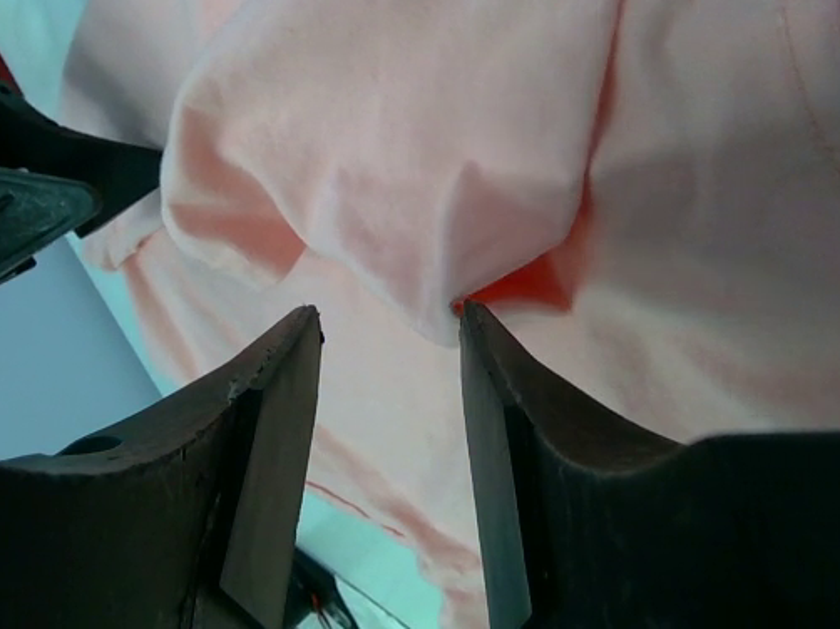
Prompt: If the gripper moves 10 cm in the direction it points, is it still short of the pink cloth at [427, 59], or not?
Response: No

